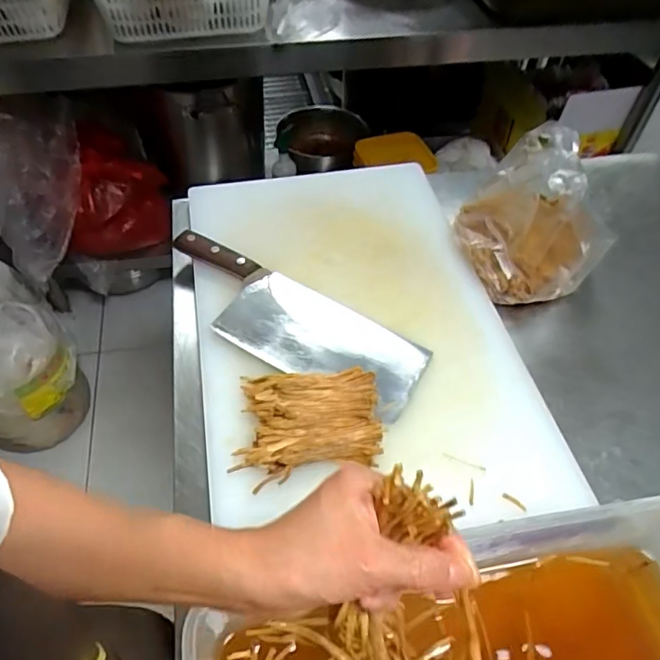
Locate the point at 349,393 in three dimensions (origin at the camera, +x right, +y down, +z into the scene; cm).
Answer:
(1.9, 6.3, 54.3)

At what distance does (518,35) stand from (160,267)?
3.666 feet

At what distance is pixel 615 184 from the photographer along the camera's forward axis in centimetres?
85.9

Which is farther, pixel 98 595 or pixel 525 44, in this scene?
pixel 525 44

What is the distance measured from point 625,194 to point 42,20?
3.848 feet

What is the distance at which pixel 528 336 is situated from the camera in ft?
2.221

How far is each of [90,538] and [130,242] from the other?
140.9cm

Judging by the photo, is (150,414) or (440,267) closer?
(440,267)

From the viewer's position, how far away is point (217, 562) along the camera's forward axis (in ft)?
0.889

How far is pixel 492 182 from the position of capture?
2.330 ft

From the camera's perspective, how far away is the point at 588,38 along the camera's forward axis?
49.18 inches

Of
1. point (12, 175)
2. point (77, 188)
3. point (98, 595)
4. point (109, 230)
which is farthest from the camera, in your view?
point (109, 230)

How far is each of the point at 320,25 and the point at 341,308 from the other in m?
0.909

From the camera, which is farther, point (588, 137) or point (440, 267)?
point (588, 137)

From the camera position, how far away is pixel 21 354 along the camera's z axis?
3.853 ft

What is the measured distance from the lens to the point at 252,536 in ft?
0.933

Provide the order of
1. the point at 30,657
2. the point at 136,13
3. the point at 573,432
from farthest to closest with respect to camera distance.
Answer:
the point at 136,13, the point at 573,432, the point at 30,657

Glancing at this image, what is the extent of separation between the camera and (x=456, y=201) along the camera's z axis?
0.862 metres

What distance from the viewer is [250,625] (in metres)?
0.393

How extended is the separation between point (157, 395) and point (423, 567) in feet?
4.654

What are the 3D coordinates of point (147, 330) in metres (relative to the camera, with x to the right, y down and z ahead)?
(-0.549, 0.002, 1.608)

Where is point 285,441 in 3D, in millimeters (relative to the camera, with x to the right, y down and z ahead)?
(-42, 104, 507)

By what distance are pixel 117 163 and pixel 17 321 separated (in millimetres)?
504
